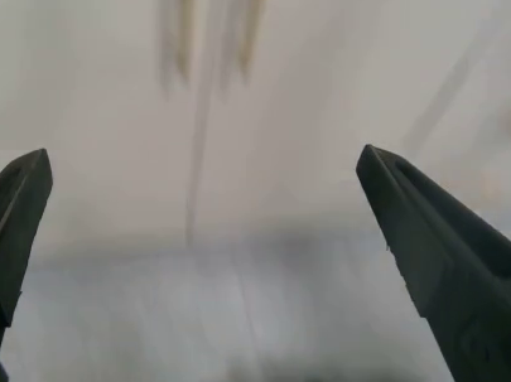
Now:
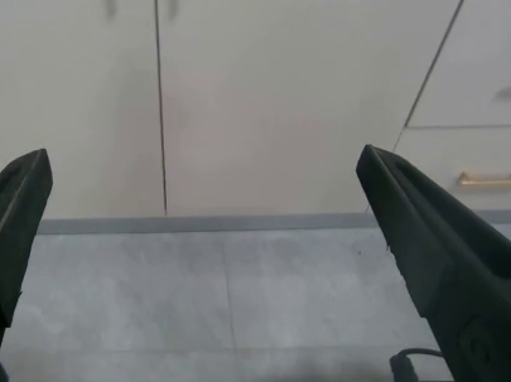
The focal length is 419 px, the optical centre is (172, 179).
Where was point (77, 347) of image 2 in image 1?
[115, 370]
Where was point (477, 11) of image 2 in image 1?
[464, 83]
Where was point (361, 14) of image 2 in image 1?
[375, 89]
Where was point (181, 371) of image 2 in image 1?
[210, 381]
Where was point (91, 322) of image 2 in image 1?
[122, 345]
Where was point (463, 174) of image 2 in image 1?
hidden
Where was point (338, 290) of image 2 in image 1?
[330, 292]
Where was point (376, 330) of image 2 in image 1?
[363, 325]
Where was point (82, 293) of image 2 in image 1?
[109, 317]
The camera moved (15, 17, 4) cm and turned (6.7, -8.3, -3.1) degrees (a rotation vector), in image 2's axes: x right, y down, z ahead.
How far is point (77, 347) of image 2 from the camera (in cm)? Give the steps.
In image 1: (115, 370)
Lens distortion: small
Without the rotation = (115, 370) rotated by (-6.7, 8.3, 3.1) degrees = (162, 428)
Disparity in x = 162 - 77 = 85 px
Pixels from centre = 162 - 172 = -10 px
Depth = (focal length · move right - pixels from centre · move ahead) / disparity = (419 · 15 - (-10) · 4) / 85 = (6285 - (-40)) / 85 = 6325 / 85 = 74.4 cm
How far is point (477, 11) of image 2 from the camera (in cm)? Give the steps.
In image 1: (464, 83)
Lens distortion: too large to triangulate
Depth by eye ≈ 54.5 cm
